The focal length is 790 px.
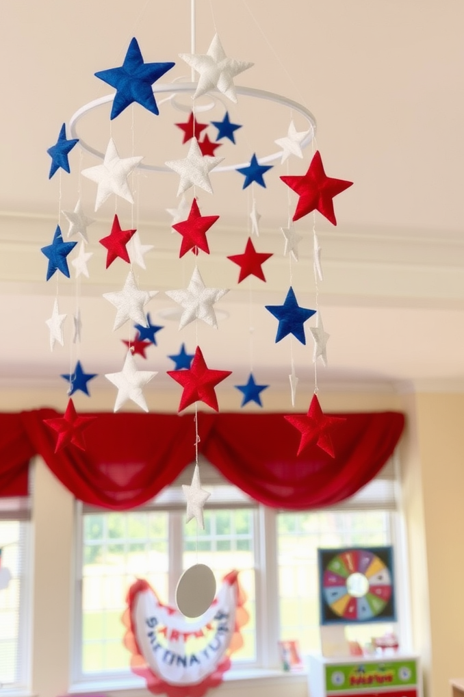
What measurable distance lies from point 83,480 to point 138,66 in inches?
181

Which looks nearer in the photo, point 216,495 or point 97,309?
point 97,309

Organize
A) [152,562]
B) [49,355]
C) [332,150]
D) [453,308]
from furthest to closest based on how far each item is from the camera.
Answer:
[152,562]
[49,355]
[453,308]
[332,150]

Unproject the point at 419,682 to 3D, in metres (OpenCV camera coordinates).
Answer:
(1.31, 2.33, 5.50)

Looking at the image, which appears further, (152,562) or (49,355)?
(152,562)

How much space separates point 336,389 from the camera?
5.99 metres

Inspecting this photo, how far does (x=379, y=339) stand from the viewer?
4266 millimetres

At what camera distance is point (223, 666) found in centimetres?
546

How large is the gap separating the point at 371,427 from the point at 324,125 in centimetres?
421

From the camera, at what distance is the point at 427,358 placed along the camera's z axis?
194 inches

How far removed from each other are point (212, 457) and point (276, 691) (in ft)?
5.67

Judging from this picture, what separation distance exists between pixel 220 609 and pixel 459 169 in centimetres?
418

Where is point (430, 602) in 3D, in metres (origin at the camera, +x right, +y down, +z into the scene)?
(1.41, 1.81, 5.62)

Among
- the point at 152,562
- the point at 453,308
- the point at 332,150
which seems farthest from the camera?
the point at 152,562

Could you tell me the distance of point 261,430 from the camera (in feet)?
18.9

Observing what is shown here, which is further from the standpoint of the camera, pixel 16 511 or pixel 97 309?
pixel 16 511

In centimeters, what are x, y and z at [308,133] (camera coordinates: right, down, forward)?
(13, -36, 133)

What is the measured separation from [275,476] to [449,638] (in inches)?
66.0

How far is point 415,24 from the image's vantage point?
4.95 ft

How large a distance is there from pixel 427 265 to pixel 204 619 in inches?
145

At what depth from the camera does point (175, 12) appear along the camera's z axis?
144cm

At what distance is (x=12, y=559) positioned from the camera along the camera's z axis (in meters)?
5.34

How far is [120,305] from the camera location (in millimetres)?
1228
